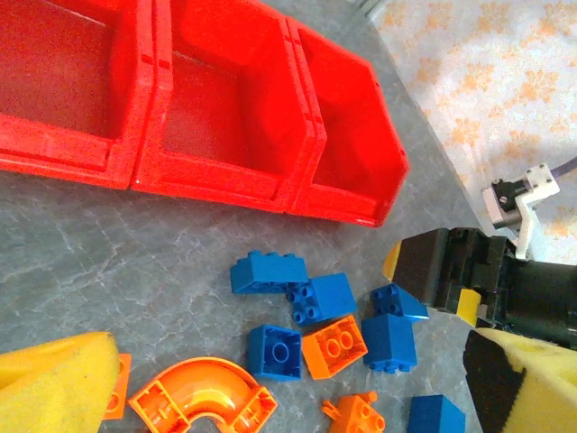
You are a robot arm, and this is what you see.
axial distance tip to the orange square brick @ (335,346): 5.1 inches
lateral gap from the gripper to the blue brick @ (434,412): right: 4.8 inches
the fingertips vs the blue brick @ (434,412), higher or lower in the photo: higher
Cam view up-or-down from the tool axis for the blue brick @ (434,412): down
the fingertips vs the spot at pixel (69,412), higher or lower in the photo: higher
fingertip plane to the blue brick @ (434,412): 5.0 inches
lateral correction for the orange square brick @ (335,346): right
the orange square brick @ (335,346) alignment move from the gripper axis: right: 1.4 inches, then down: 5.3 inches
